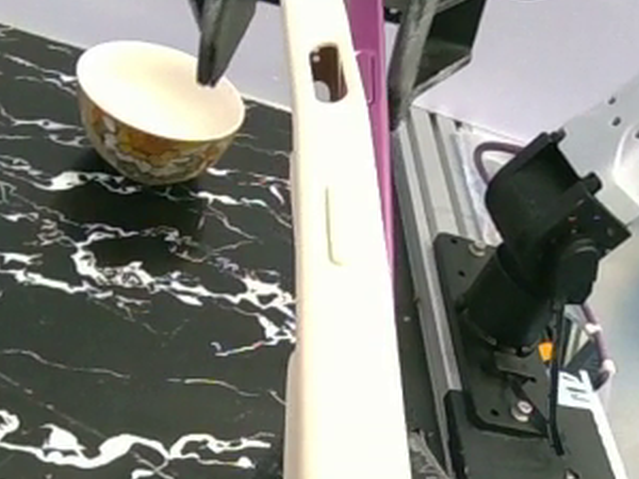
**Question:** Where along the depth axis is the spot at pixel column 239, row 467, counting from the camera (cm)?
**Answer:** It's 45.4 centimeters away.

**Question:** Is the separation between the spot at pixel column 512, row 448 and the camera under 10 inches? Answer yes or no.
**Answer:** no

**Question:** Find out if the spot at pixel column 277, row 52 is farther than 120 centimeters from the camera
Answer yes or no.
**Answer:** no

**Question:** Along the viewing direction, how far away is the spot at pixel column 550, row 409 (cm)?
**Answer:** Roughly 55.9 centimeters.

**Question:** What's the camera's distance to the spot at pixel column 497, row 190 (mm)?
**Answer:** Around 557 millimeters.

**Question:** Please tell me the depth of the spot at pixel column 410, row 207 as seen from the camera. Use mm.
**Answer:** Its depth is about 725 millimeters.

